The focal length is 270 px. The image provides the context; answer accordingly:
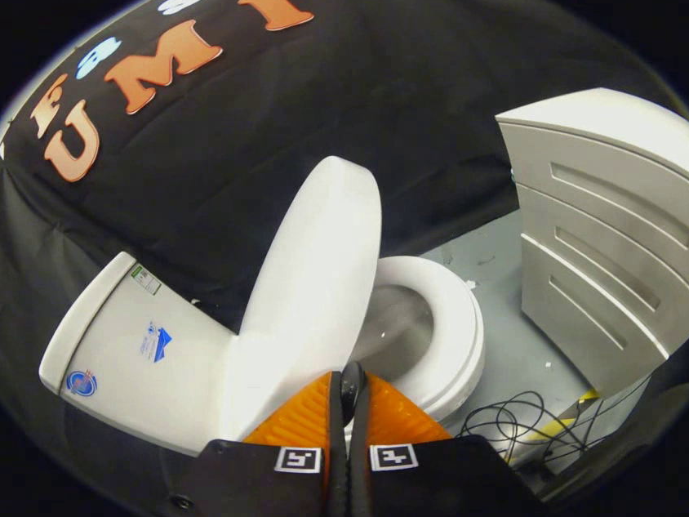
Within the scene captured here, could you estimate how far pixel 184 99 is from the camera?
24.01 inches

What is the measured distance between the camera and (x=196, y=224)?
91.2 centimetres

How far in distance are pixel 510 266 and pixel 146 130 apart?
1.397 meters

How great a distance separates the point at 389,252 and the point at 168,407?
3.421 feet

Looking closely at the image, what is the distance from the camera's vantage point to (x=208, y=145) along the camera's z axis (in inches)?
29.28

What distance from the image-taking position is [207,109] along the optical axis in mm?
662

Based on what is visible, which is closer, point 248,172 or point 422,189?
point 248,172

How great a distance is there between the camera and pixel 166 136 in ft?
2.212

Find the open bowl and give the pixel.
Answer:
(397, 332)

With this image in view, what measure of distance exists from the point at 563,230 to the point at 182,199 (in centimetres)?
109.6

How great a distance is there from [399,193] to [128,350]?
1.016m

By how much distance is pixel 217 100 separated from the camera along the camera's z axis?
25.65 inches

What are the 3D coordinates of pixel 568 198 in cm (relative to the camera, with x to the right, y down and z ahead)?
(30.9, -10.1, 26.3)

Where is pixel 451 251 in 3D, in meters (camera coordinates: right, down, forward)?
(0.435, -0.037, 1.033)

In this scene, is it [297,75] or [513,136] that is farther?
[297,75]

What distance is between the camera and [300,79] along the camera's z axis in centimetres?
67.6

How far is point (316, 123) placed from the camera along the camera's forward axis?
78.7 centimetres

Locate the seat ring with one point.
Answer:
(453, 324)

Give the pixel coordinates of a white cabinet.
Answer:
(615, 233)

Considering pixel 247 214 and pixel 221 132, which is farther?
pixel 247 214

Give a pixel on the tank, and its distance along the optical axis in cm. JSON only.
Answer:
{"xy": [127, 348], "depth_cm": 30.6}
